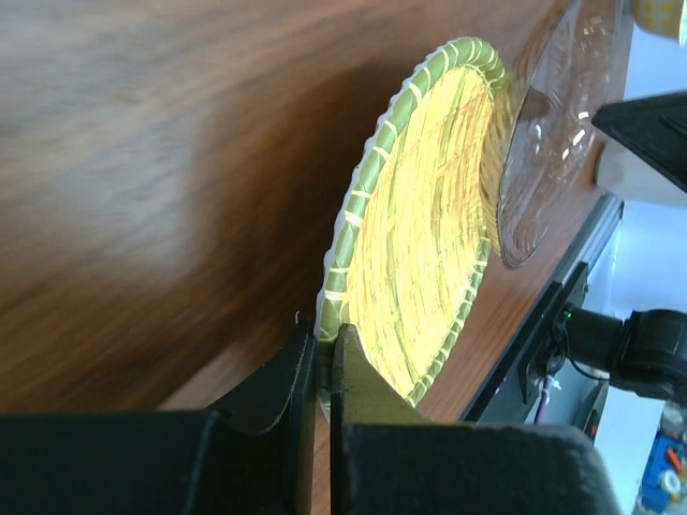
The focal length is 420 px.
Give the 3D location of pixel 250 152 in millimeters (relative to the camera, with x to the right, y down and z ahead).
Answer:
(-33, -36, 140)

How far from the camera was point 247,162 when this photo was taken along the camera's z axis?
14.0cm

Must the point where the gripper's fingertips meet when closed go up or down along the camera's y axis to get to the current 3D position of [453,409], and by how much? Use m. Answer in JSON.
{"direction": "down", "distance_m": 0.096}

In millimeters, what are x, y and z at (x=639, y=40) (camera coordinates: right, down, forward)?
(340, -260, 487)

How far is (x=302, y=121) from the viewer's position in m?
0.153

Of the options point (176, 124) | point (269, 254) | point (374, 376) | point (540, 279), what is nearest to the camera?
point (374, 376)

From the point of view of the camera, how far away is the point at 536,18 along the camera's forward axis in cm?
27.9

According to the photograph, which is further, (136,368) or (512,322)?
(512,322)

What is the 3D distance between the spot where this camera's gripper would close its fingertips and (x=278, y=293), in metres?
0.028

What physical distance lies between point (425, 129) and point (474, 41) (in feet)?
0.122

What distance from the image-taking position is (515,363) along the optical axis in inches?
16.53

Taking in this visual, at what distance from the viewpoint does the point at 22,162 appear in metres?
0.095

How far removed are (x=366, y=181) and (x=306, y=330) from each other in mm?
49

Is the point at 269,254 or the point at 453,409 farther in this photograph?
the point at 453,409

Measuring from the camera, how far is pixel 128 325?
0.403ft

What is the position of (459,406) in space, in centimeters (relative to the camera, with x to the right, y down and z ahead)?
(9.1, 12.1, 34.7)

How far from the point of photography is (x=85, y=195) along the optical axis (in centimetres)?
10.6

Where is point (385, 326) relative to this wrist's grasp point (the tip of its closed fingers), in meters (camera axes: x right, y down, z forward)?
(0.025, 0.006, 0.046)

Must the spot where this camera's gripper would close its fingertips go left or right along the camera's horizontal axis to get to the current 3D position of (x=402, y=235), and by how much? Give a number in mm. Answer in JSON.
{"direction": "right", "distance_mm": 32}

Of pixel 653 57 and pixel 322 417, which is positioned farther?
pixel 653 57

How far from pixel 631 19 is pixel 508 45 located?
322 mm

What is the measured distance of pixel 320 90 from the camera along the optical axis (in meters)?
0.156

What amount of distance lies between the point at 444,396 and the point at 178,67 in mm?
282

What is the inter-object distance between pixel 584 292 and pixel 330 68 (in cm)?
53.6

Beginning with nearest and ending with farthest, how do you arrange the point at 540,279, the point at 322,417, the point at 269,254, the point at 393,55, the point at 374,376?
1. the point at 322,417
2. the point at 374,376
3. the point at 269,254
4. the point at 393,55
5. the point at 540,279

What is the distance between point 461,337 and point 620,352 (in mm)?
247

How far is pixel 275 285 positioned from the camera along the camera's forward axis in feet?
0.532
